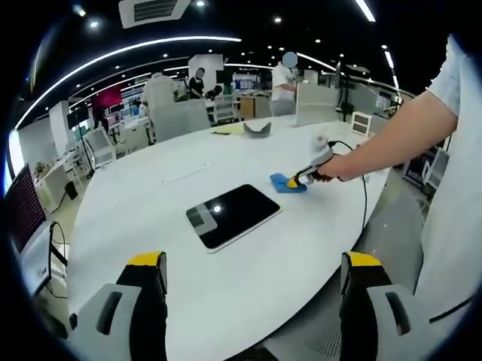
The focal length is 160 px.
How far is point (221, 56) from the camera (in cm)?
446.8
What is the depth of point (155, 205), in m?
0.455
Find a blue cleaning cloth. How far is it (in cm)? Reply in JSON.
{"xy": [280, 180], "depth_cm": 52.3}
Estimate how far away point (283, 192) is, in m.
0.506
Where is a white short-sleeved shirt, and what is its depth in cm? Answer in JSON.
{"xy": [283, 75], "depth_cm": 141.4}
